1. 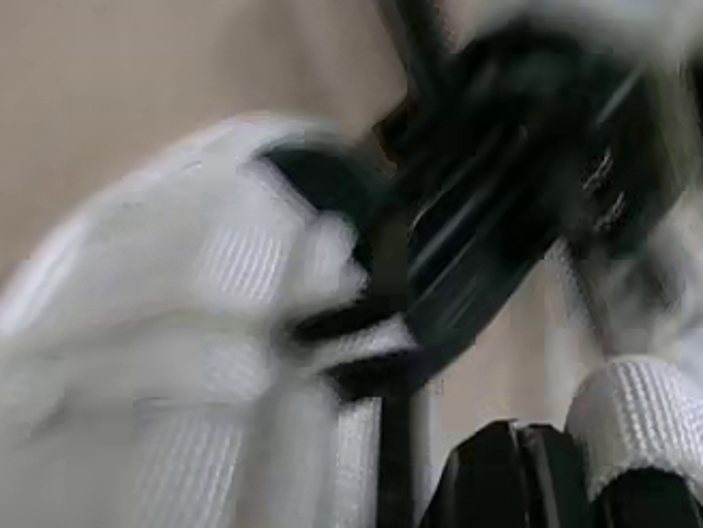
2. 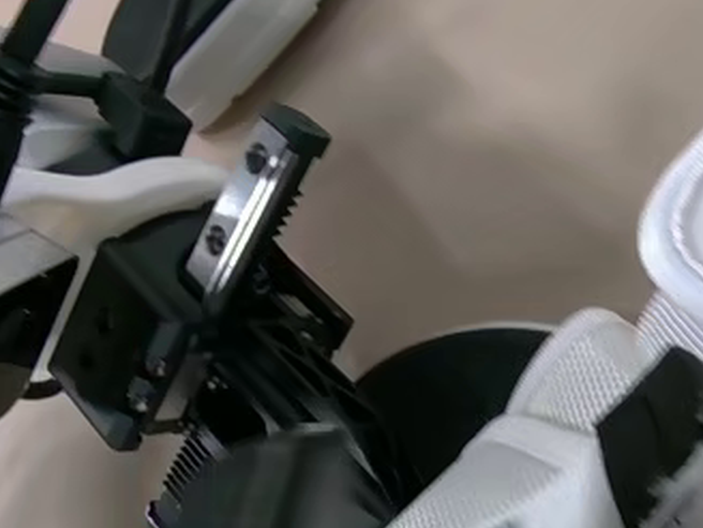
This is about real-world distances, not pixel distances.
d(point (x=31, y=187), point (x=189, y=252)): 0.033m
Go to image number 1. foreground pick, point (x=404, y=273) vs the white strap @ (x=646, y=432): The white strap @ (x=646, y=432)
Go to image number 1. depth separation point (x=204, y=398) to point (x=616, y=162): 0.054m
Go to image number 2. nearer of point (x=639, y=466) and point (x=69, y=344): Point (x=639, y=466)
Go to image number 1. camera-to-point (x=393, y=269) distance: 0.122m
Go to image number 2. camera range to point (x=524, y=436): 0.123m
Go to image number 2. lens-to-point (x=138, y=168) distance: 0.195m
